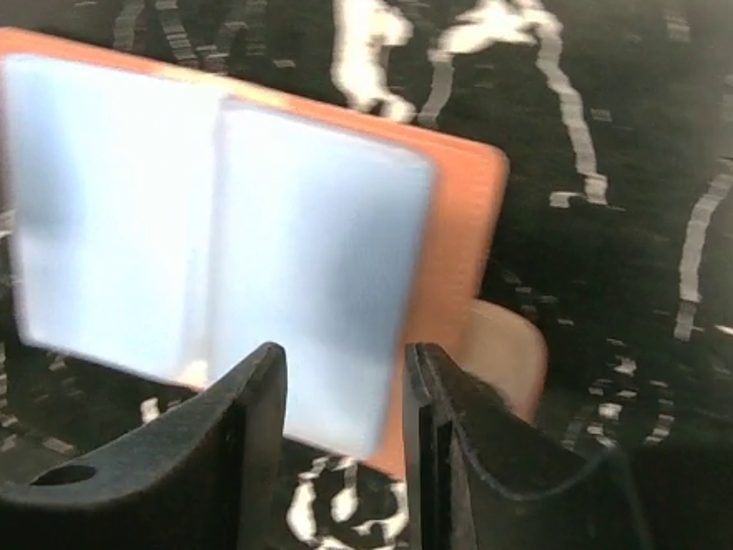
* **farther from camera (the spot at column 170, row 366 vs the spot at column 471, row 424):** the spot at column 170, row 366
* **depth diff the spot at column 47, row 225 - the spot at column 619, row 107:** 0.06 m
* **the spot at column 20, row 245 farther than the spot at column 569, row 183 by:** 0.06 m
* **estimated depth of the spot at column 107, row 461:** 0.08 m
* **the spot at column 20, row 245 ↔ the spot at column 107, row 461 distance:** 0.16 m
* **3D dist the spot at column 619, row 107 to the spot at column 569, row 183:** 0.02 m
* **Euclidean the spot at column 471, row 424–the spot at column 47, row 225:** 0.17 m
